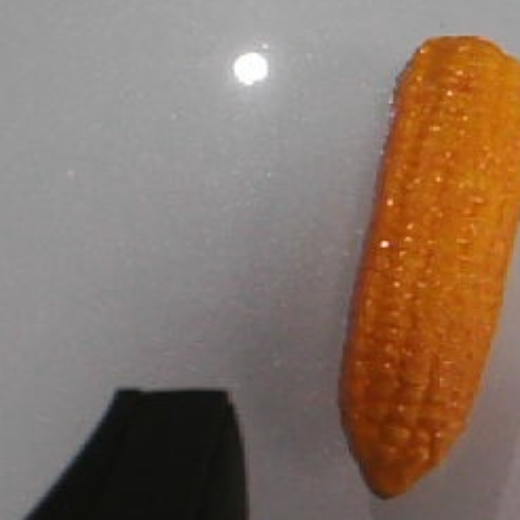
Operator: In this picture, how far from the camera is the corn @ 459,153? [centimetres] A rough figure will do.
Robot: 29 cm
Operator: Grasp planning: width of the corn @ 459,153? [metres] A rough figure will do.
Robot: 0.04 m
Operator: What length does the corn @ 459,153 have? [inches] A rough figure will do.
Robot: 5 in
